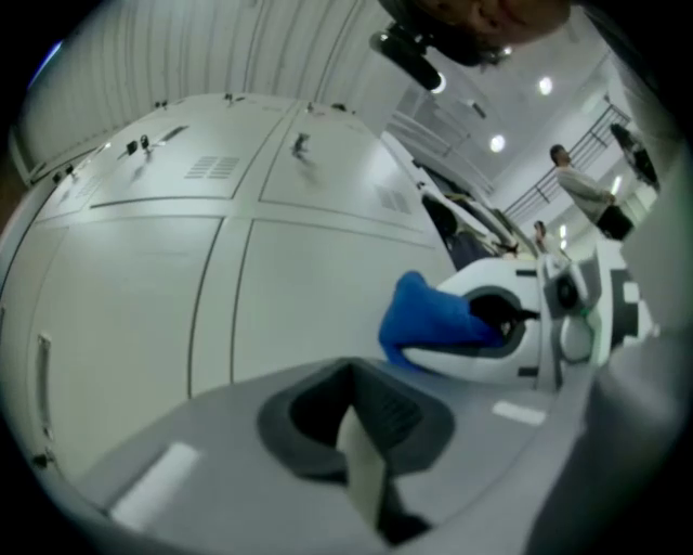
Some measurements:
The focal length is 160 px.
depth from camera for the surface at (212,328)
97 mm.
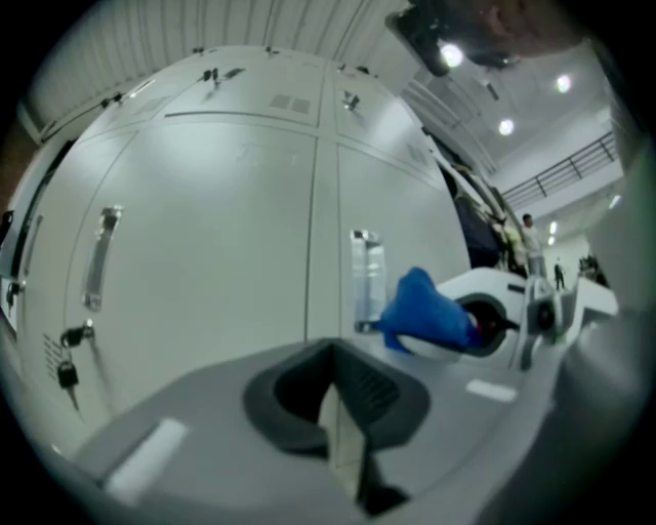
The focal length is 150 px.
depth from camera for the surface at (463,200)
589 mm.
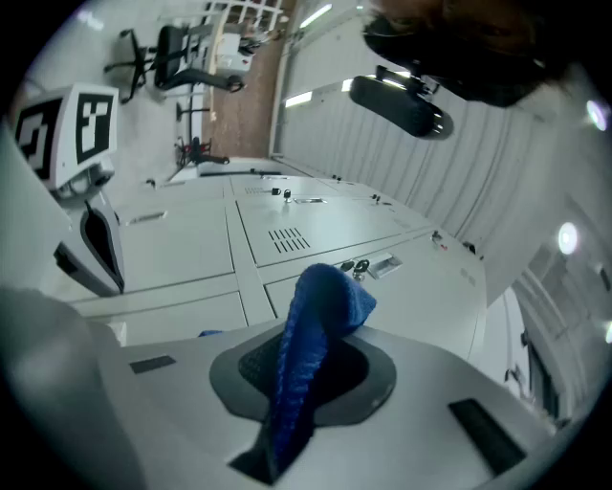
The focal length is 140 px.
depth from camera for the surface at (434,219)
1490 mm.
